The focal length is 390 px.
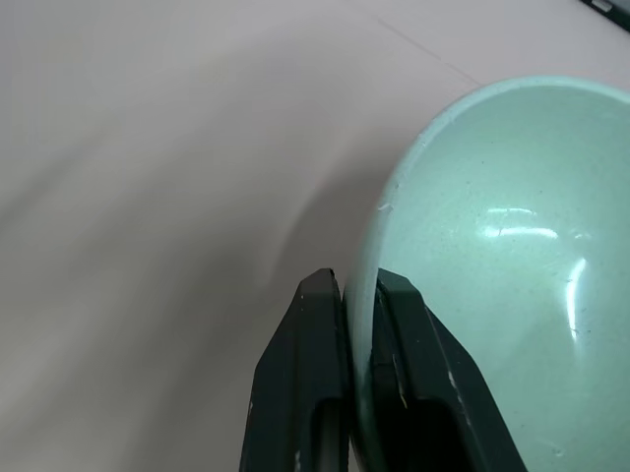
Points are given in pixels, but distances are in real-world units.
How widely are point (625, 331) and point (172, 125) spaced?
189mm

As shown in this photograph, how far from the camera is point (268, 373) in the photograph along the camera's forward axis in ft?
0.202

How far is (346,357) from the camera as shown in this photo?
0.217 ft

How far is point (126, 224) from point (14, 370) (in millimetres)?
53

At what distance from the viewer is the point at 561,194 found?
5.25 inches

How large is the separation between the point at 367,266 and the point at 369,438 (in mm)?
28

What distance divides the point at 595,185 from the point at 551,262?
0.097 feet

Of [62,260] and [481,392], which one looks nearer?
[481,392]

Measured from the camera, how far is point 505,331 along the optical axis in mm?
133

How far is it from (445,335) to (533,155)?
86 mm

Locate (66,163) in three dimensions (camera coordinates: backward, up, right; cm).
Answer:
(-13.8, 2.6, -8.7)

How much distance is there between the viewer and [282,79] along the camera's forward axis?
19.1 centimetres

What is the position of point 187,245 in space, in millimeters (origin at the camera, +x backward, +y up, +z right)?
(-137, -3, -43)

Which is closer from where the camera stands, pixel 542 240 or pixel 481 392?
pixel 481 392

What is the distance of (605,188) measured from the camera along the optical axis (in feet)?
0.430

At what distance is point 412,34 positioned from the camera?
25.6cm

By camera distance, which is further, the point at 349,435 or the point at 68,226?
the point at 68,226

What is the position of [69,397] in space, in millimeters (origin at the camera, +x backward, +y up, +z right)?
(-107, -45, -67)

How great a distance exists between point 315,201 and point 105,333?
9.1cm

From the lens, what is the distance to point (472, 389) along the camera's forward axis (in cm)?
6.0

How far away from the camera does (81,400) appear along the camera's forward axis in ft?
0.354
